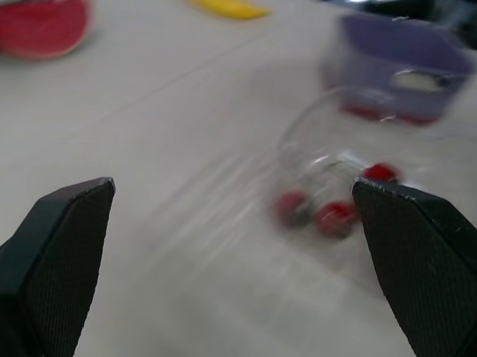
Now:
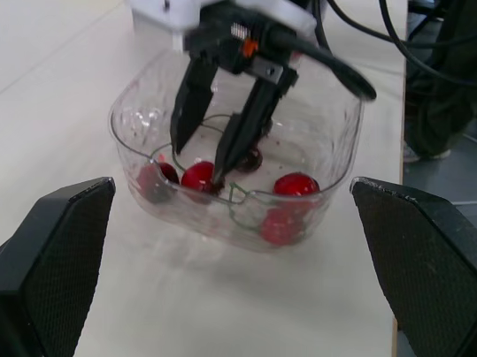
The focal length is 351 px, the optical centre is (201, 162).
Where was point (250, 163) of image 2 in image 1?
hidden
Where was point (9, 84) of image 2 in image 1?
[155, 91]
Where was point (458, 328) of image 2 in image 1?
on the gripper
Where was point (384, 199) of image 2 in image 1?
on the gripper
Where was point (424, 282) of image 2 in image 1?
on the gripper
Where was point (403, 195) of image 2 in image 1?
on the gripper
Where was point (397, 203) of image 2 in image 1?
on the gripper
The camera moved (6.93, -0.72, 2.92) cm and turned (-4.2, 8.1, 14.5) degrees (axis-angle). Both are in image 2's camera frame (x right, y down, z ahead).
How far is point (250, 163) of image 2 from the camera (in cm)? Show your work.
In image 1: hidden, so can't triangulate
Estimated depth ≈ 28.0 cm
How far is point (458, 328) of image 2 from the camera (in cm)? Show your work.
In image 1: it moves with the camera, so can't triangulate
Estimated depth ≈ 6.1 cm
